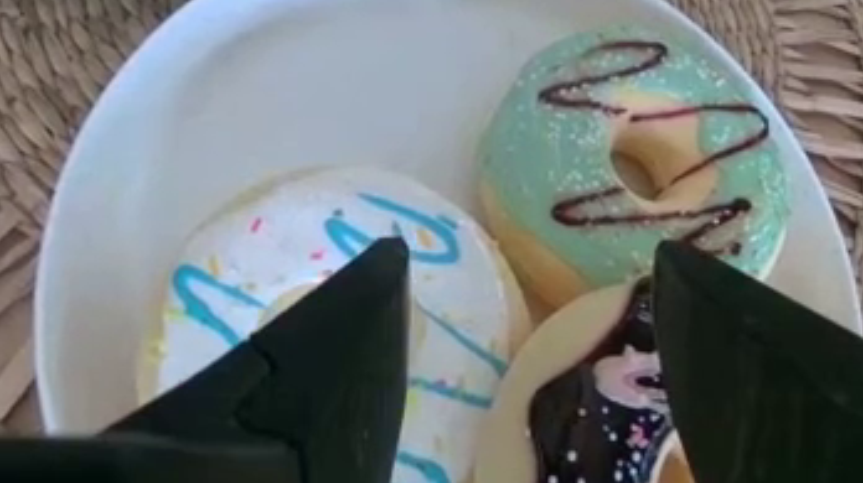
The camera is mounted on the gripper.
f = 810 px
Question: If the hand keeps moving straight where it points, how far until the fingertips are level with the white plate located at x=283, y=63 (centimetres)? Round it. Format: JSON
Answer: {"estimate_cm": 11}

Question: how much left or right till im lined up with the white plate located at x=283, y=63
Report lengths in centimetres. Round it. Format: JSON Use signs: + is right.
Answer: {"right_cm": -6}

